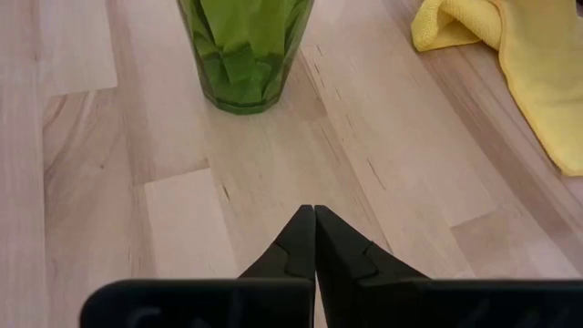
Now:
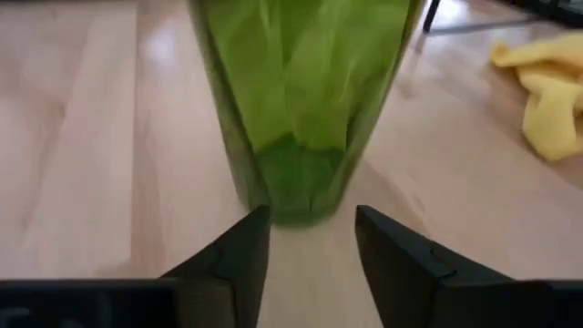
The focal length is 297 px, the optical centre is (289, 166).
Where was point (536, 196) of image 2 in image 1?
[397, 72]
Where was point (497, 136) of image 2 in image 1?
[393, 29]
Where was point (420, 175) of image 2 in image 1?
[324, 50]
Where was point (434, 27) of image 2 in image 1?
out of view
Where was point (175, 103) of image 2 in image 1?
out of view
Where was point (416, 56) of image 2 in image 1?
out of view
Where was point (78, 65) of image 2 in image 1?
out of view
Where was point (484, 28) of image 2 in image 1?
out of view
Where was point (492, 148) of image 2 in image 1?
[384, 37]
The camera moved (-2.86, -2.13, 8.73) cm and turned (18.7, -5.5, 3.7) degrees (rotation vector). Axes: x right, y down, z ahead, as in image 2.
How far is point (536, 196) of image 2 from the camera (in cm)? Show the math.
Same point in image 1: (397, 72)
Lens distortion: small
Without the rotation = (397, 72) rotated by (-18.7, 5.5, -3.7) degrees = (421, 163)
Shift in x = 421 - 536 = -115 px
Pixels from centre = 421 - 289 = 132 px
Depth = (focal length · move right - pixels from centre · move ahead) / shift = (297 · (-2.86) - 132 · 8.73) / (-115) = (-849.42 - 1152.36) / (-115) = -2001.78 / (-115) = 17.4 cm
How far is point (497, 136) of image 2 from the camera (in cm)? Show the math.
Same point in image 1: (393, 29)
Lens distortion: small
Without the rotation = (393, 29) rotated by (-18.7, 5.5, -3.7) degrees = (409, 125)
Shift in x = 409 - 497 = -88 px
Pixels from centre = 409 - 289 = 120 px
Depth = (focal length · move right - pixels from centre · move ahead) / shift = (297 · (-2.86) - 120 · 8.73) / (-88) = (-849.42 - 1047.6) / (-88) = -1897.02 / (-88) = 21.6 cm
